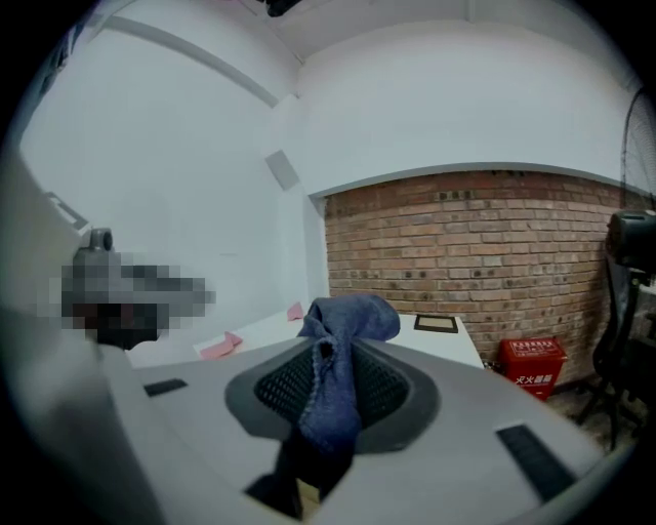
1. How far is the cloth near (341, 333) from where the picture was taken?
0.099m.
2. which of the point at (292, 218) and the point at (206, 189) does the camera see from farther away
The point at (292, 218).
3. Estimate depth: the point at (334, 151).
0.785m.
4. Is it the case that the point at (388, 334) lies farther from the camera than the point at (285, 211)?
No.
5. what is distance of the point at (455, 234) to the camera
0.661m.
